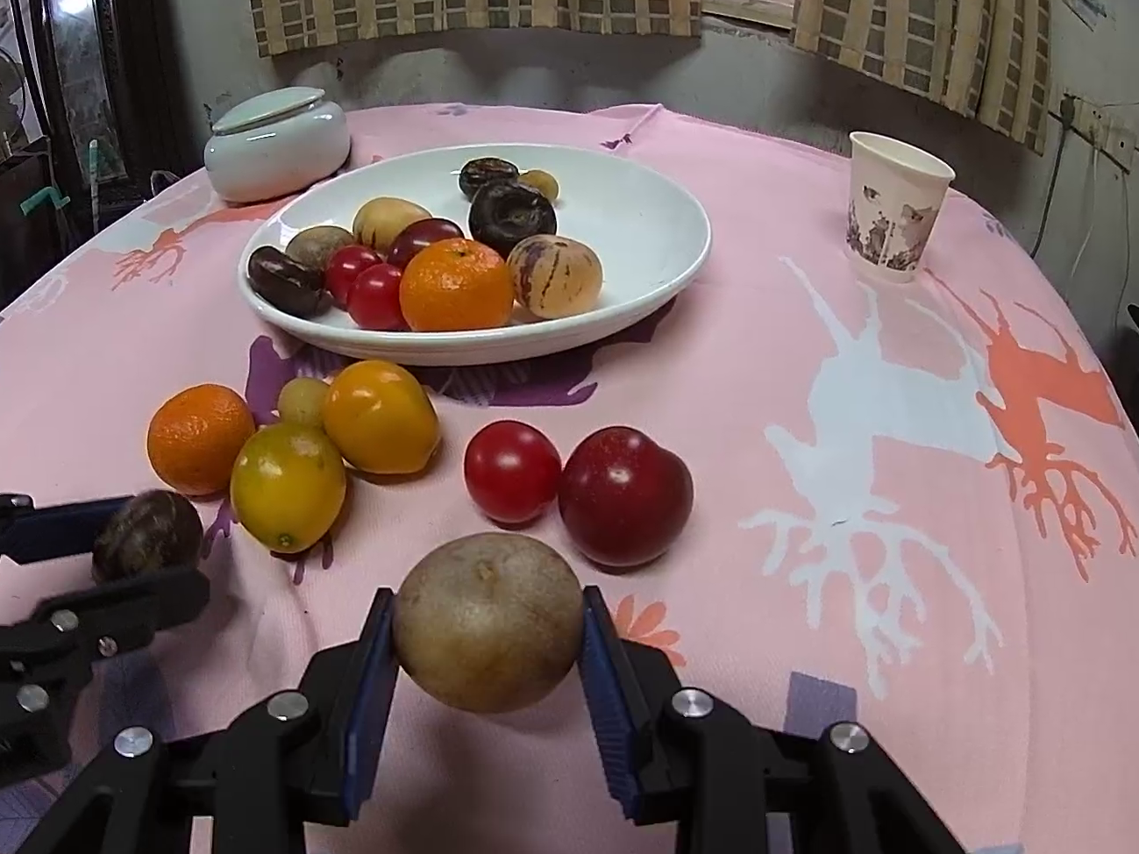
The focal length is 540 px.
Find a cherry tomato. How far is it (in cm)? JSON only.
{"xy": [510, 461], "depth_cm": 16.3}
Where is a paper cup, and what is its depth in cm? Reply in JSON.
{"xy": [900, 184], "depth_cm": 20.9}
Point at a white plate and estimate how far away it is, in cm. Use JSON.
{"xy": [652, 236], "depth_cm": 28.0}
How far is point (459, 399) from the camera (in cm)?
21.6
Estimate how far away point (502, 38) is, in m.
0.789
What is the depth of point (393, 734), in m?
0.133
